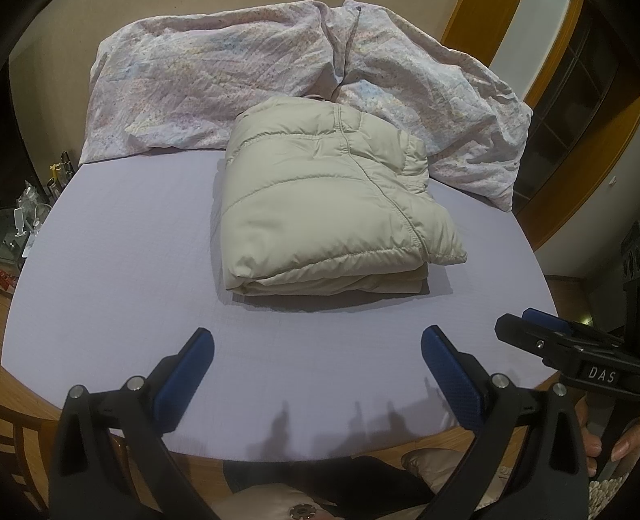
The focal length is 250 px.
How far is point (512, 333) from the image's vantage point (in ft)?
0.42

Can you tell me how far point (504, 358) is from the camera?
32.3 cm

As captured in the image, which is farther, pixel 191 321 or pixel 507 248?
pixel 507 248

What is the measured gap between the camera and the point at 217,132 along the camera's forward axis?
1.361 feet

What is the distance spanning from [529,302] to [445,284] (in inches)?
11.02

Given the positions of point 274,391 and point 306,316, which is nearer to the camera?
point 274,391

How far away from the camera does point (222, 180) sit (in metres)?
0.39

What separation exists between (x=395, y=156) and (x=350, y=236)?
18.5 centimetres

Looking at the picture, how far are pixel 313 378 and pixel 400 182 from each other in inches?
10.78

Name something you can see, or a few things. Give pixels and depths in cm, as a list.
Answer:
- crumpled floral duvet (206, 78): 33.9 cm
- beige quilted puffer jacket (333, 198): 25.2 cm
- lilac sheet (117, 260): 26.8 cm

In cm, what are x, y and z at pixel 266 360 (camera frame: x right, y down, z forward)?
(-5.9, 11.2, 25.8)

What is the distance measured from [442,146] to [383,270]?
40.6 centimetres

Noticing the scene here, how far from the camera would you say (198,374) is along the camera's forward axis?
0.08 meters

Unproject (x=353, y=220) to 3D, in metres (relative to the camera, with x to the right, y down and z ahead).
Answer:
(0.033, -0.039, 0.244)

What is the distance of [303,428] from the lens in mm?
223

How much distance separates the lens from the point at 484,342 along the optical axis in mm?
333

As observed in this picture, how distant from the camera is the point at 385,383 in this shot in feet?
0.89

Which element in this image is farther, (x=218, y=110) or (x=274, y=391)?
(x=218, y=110)
